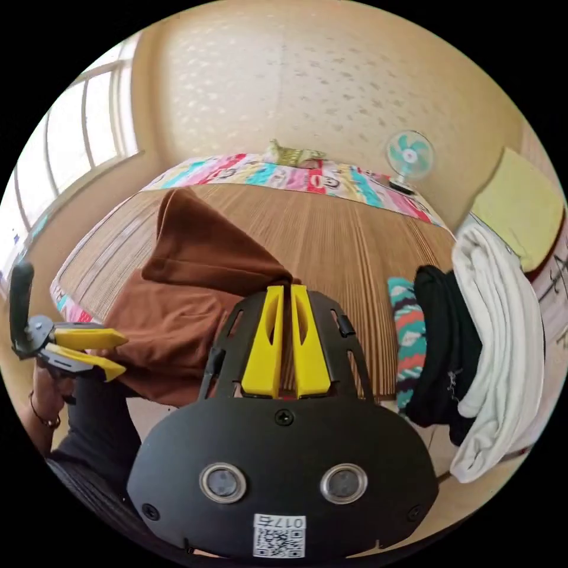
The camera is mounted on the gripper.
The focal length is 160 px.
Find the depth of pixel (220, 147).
Approximately 1162 millimetres
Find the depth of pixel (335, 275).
Approximately 414 millimetres
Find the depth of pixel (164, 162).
Approximately 1239 millimetres
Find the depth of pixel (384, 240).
Approximately 525 millimetres
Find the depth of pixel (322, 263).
Approximately 437 millimetres
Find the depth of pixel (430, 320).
Approximately 235 millimetres
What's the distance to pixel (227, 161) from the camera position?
Approximately 1075 millimetres
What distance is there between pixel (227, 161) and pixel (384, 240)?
Approximately 1330 millimetres
